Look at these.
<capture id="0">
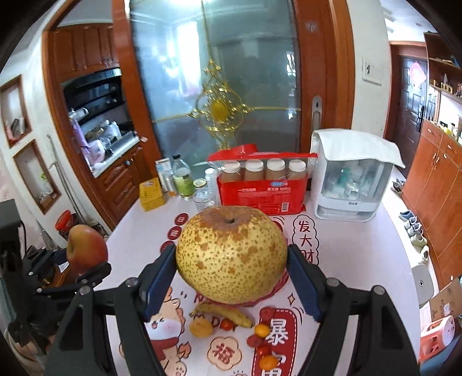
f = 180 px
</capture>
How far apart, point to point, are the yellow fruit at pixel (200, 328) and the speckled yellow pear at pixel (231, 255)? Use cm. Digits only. 34
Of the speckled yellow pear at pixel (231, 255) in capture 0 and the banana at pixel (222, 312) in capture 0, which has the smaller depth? speckled yellow pear
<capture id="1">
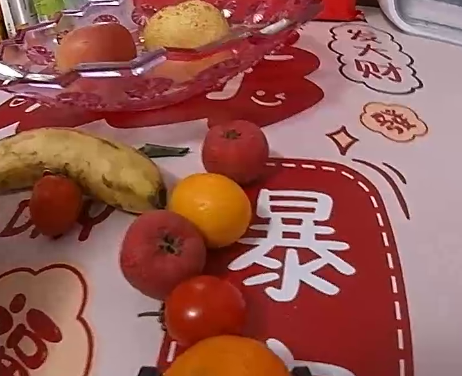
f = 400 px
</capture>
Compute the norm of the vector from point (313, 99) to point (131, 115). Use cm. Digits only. 14
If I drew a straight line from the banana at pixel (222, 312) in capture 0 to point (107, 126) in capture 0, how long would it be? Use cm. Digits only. 188
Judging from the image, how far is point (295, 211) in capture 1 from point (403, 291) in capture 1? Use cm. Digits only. 7
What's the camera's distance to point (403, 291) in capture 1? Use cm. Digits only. 15
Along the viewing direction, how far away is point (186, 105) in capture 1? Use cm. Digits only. 29
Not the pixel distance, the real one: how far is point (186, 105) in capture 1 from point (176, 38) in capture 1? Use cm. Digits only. 6
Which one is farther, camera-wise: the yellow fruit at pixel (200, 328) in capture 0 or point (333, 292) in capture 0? yellow fruit at pixel (200, 328) in capture 0
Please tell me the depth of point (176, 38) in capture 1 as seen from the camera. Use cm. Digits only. 30
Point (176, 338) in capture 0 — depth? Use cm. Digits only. 32
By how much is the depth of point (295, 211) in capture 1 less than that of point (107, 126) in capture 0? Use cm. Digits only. 116
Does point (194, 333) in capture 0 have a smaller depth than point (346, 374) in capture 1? Nope
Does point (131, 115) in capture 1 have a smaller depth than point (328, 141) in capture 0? Yep
